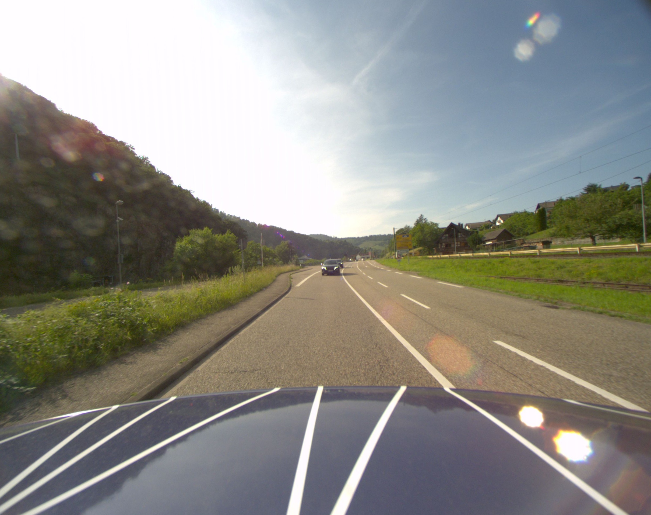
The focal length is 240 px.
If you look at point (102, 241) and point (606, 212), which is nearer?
point (606, 212)

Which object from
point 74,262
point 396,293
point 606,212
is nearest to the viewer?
point 396,293

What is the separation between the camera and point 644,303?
704 cm

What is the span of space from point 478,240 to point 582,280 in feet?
178

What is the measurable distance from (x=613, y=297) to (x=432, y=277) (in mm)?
10029

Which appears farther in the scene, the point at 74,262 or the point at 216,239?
the point at 74,262

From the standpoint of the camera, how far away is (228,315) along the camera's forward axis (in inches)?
294

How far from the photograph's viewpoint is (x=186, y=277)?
99.4 ft

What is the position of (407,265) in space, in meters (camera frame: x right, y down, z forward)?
(11.62, 1.11, 35.03)

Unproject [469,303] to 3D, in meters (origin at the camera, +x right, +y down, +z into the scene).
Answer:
(5.17, 1.64, 8.86)

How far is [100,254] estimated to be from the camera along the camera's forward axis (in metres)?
68.0

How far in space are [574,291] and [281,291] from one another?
12.4 meters

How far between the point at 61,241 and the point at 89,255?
6.40 meters

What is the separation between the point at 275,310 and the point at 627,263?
16.4 metres

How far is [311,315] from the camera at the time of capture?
7.53 m

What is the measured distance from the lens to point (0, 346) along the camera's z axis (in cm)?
310

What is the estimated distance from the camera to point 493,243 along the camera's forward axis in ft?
180

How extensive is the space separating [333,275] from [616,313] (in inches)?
802

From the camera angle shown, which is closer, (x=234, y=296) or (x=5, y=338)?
(x=5, y=338)

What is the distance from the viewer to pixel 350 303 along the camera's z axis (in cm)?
956

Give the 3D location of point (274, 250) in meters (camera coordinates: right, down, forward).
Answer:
(-10.88, -1.35, 51.68)

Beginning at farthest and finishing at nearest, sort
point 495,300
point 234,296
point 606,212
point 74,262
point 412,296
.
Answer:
point 74,262
point 606,212
point 412,296
point 495,300
point 234,296

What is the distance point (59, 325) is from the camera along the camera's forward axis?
4.05m
